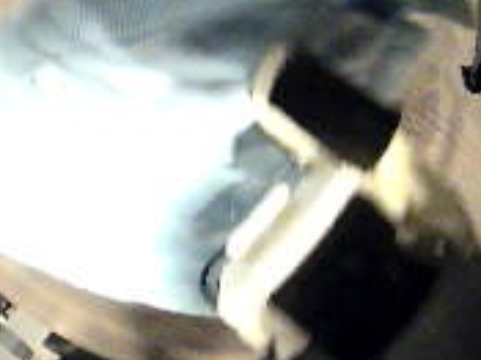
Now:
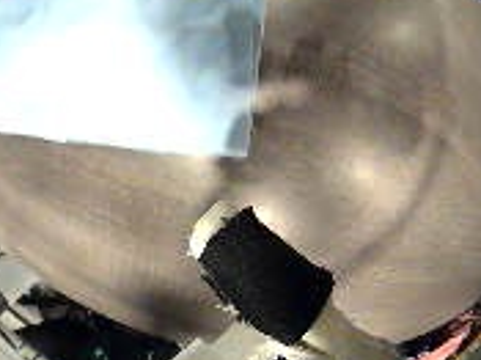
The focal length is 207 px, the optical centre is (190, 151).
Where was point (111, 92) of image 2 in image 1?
[164, 267]
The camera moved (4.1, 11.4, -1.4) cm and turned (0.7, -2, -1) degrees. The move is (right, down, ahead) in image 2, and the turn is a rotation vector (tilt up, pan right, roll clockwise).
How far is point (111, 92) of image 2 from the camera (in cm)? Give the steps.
Match in image 1: (164, 267)
Lens distortion: too large to triangulate
Estimated depth: about 13.3 cm
